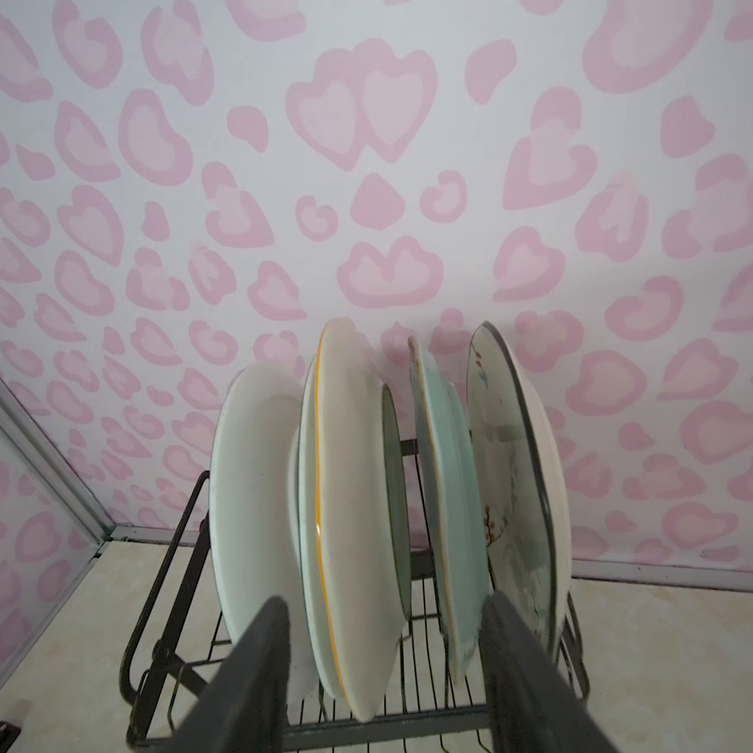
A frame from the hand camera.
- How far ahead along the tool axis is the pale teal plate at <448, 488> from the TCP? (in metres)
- 0.083 meters
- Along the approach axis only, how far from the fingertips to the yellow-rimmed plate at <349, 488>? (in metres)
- 0.081 meters
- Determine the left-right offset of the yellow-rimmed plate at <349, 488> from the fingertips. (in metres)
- 0.012 meters to the left
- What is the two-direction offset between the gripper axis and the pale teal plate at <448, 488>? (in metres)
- 0.031 meters to the right and 0.035 meters down
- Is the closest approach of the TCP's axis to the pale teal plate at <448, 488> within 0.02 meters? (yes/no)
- no
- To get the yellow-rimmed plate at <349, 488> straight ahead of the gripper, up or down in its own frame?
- down
